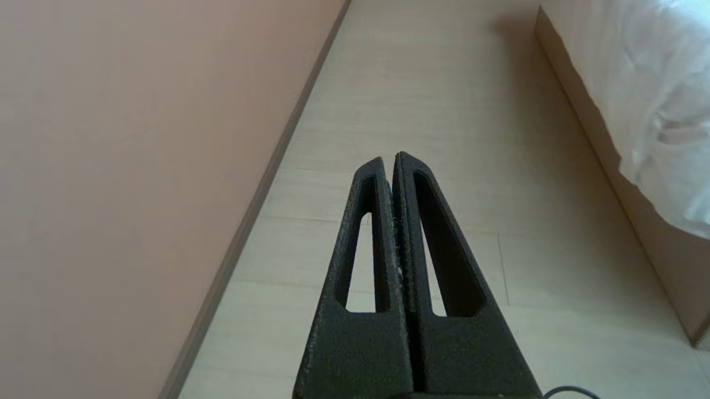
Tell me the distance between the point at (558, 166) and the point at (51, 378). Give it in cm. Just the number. 119
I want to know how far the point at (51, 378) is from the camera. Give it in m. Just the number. 0.48
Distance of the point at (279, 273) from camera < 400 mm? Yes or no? No
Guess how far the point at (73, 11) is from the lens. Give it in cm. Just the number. 48
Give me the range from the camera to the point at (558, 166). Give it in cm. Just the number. 125
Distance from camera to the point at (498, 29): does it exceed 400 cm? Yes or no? No
